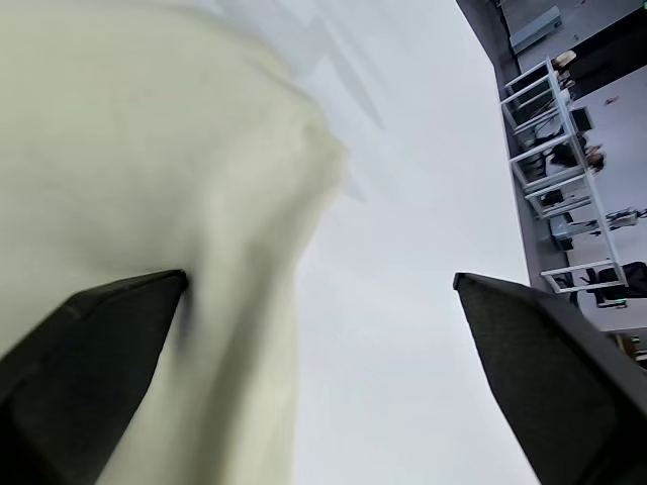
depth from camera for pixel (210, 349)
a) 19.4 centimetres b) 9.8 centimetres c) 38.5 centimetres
b
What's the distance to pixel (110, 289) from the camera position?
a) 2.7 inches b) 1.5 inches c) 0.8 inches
a
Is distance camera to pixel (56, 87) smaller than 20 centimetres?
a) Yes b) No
a
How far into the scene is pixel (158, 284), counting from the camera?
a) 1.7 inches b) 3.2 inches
b
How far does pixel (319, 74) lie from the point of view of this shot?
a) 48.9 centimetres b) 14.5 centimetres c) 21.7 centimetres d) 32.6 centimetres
c
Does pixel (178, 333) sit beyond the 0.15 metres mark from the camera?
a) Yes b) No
b
